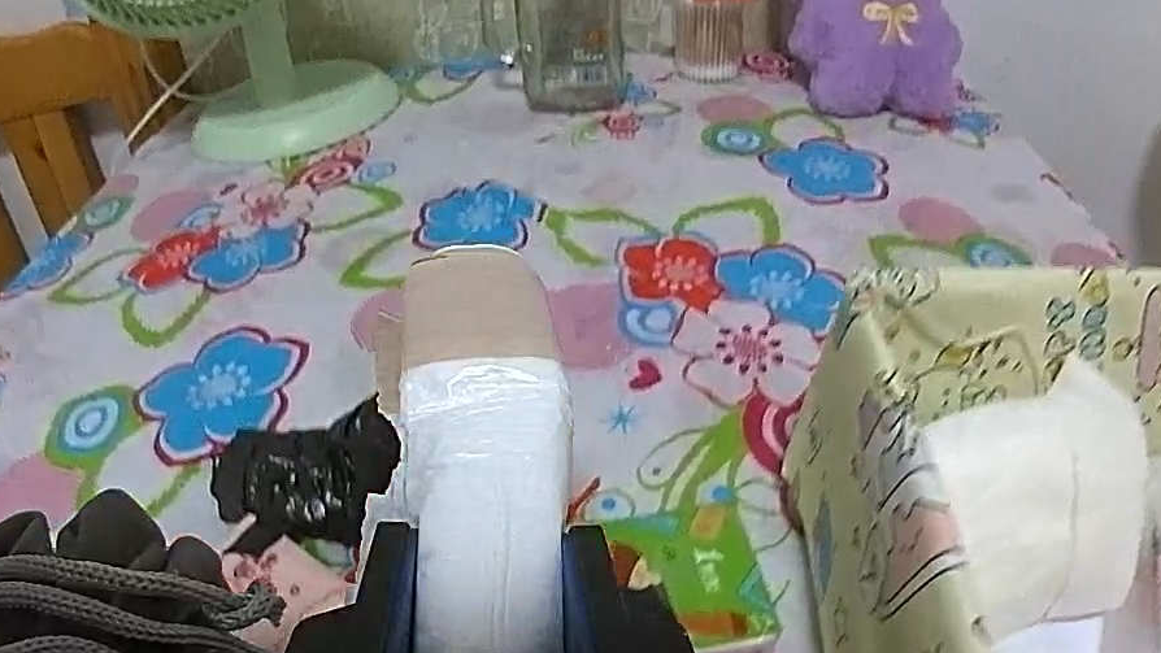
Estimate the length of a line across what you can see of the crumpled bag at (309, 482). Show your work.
True size ≈ 4.4 cm
Endpoints: (296, 430), (325, 543)
Apparent size = √((325 − 296)² + (543 − 430)²) = 117 px
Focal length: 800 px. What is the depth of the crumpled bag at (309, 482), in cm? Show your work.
Depth = focal length × true size / apparent size = 800 × 4.4 / 117 = 30.1 cm
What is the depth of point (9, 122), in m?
0.736
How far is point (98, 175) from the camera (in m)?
0.792
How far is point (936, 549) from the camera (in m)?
0.139
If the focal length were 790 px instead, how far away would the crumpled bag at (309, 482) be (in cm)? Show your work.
Depth = focal length × true size / apparent size = 790 × 4.4 / 117 = 29.7 cm
